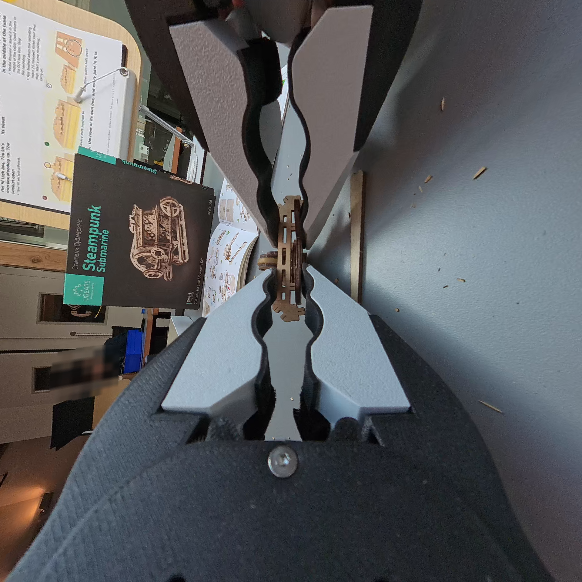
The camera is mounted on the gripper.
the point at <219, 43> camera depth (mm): 83
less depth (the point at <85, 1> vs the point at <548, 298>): point at <548, 298>
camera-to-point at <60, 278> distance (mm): 3668
